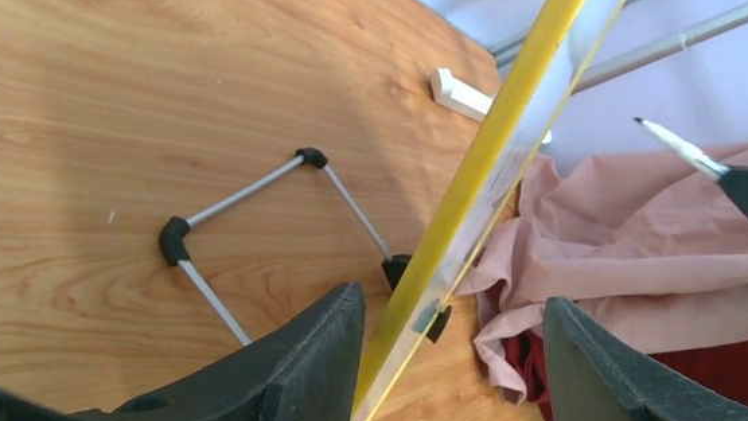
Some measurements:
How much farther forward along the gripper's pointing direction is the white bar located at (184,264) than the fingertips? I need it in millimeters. Still 85 millimeters.
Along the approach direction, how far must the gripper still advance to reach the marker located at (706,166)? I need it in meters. It's 0.170 meters.
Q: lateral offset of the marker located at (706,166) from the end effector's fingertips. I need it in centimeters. It's 14.7 centimeters to the right.
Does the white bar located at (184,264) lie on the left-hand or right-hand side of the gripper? Looks like left.
